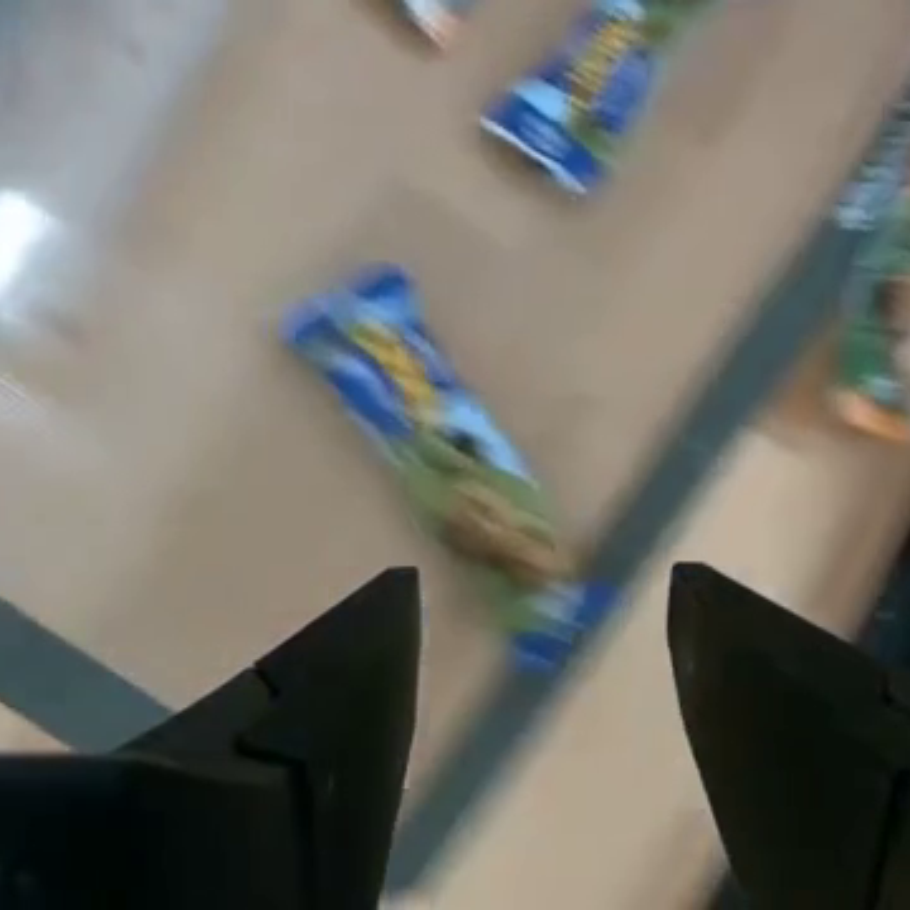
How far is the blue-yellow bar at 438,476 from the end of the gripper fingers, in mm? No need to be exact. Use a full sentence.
The gap from the gripper tips to the blue-yellow bar at 438,476 is around 155 mm.

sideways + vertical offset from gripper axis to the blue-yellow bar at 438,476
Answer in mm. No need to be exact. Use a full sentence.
To center the blue-yellow bar at 438,476 on the tool axis, the gripper moves 23 mm to the left and 38 mm down.

